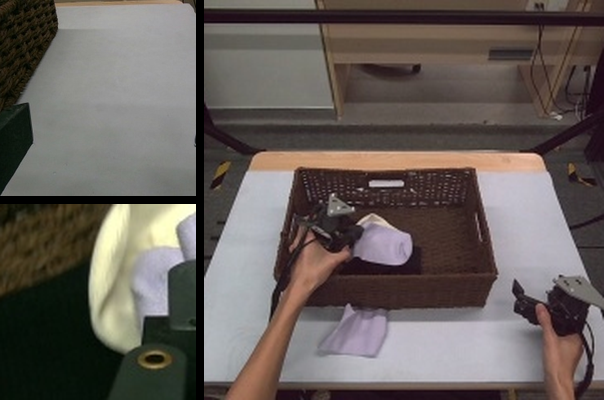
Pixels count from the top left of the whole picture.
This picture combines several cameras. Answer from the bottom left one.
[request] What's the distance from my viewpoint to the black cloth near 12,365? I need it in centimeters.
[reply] roughly 16.5 centimeters
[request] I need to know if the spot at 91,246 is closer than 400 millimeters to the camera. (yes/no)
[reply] yes
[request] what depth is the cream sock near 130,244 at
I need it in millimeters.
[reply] roughly 159 millimeters
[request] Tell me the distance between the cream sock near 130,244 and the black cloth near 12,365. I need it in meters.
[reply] roughly 0.064 meters
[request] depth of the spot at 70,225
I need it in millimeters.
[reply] roughly 200 millimeters
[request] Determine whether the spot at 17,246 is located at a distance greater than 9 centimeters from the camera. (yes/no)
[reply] yes
